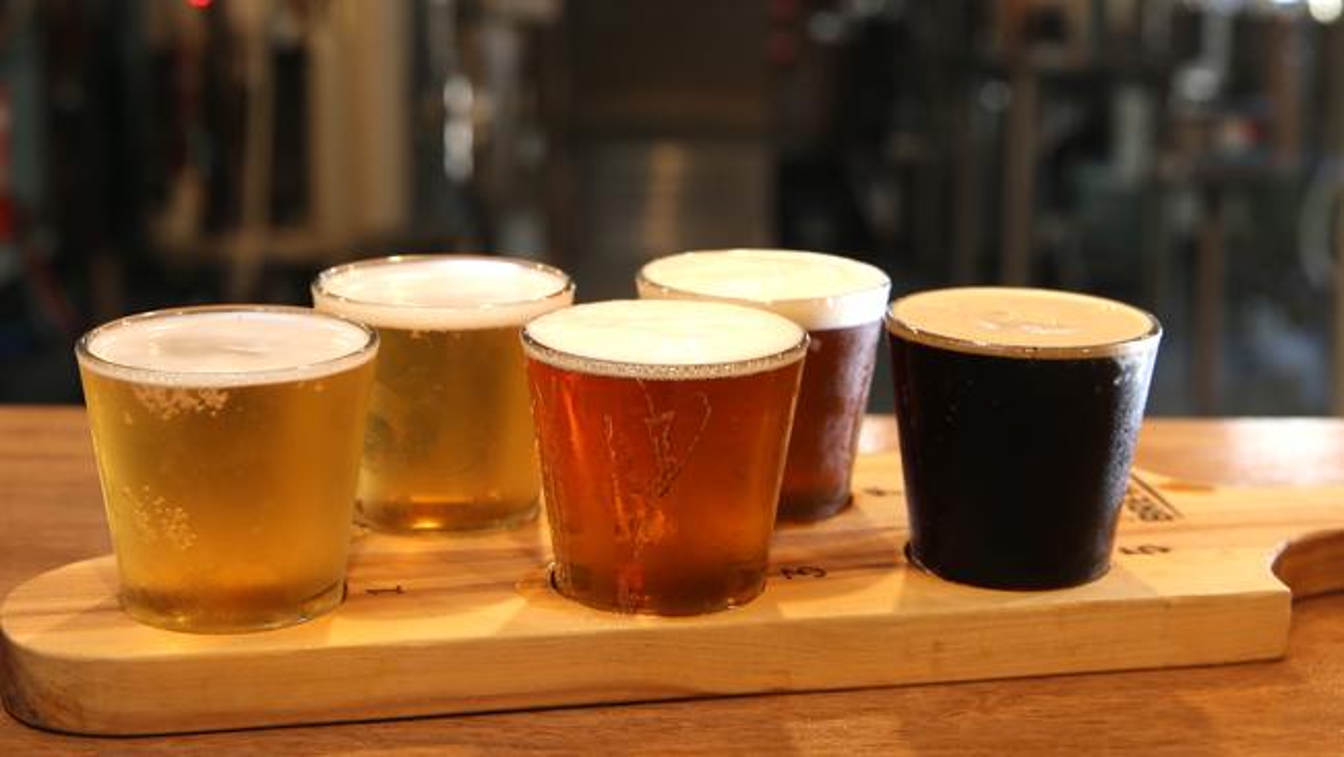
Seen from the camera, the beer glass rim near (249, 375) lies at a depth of 0.658 m.
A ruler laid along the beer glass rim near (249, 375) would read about 0.078 m.
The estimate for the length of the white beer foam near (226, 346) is 0.073 m.
